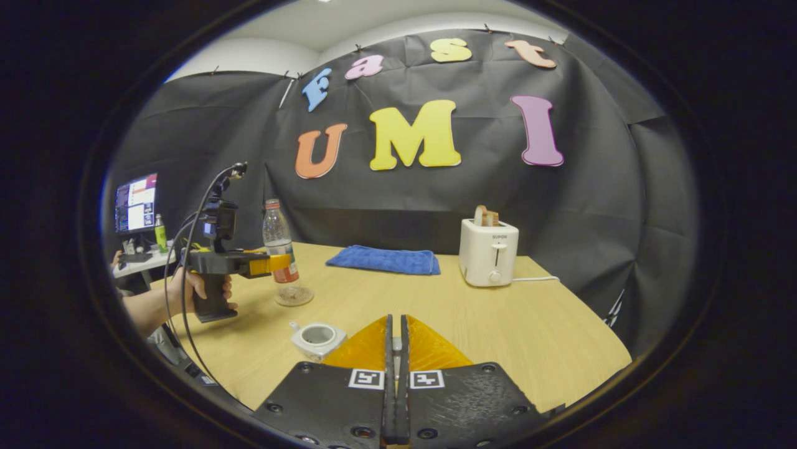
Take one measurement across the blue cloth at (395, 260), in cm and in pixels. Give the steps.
Actual size: about 35.7 cm
Endpoints: (335, 255), (438, 264)
Size in the image = sqrt((438 - 335)^2 + (264 - 255)^2) = 103 px
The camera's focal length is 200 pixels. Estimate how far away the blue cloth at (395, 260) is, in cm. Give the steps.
Depth = focal length * actual size / size in the image = 200 * 35.7 / 103 = 69.3 cm
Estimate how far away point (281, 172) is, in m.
1.040
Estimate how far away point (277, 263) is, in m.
0.323
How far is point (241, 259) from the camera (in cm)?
24.7
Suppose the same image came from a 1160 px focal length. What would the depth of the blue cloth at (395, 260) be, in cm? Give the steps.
Depth = focal length * actual size / size in the image = 1160 * 35.7 / 103 = 402.1 cm
